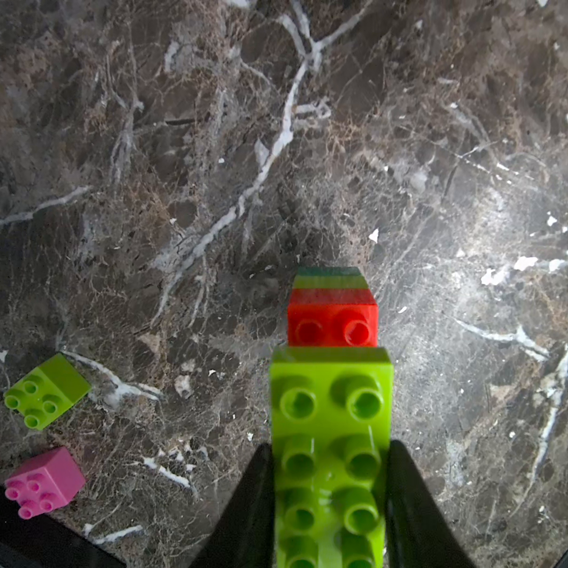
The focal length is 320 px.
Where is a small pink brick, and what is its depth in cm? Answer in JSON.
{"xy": [45, 483], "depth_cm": 21.6}
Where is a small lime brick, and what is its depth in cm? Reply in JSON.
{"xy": [51, 387], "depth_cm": 20.1}
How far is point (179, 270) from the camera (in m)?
0.205
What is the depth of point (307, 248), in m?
0.204
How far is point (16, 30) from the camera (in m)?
0.174
